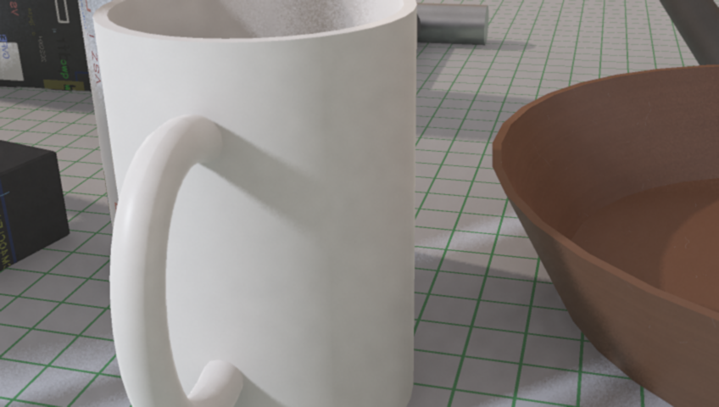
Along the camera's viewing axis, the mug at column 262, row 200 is 18.2 centimeters out.
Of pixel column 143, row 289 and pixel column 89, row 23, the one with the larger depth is pixel column 89, row 23.
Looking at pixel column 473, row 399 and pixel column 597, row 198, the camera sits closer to pixel column 473, row 399.
